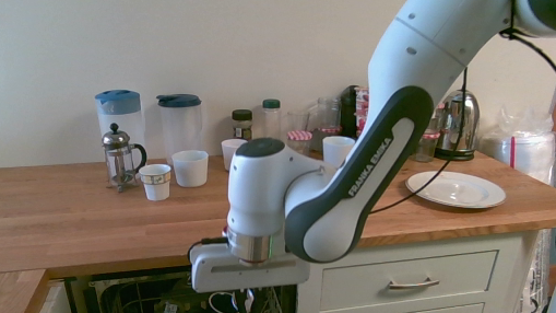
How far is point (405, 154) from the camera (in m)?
0.536
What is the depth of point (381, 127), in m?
0.520
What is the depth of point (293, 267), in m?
0.740
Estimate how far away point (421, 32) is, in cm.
51.2
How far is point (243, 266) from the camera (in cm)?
72.2
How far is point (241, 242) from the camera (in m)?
0.670
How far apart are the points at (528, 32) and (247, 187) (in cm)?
39.6
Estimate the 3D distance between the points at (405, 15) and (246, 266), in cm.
42.9
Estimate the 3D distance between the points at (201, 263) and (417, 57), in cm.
42.5
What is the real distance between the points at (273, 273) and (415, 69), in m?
0.385
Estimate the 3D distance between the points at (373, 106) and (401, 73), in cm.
4.9
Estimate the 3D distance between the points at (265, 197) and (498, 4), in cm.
36.3
